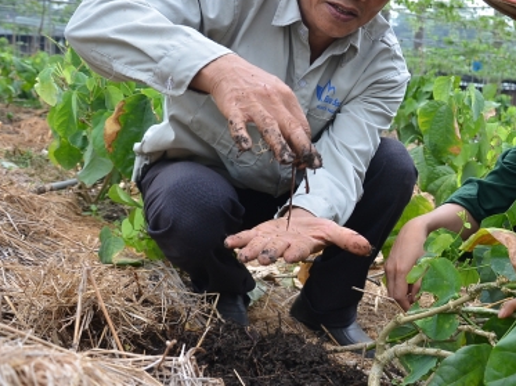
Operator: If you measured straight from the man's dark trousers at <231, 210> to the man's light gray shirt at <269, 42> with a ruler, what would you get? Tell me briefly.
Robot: I'd say 0.32 m.
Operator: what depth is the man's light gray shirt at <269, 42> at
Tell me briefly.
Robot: Looks like 2.09 m.
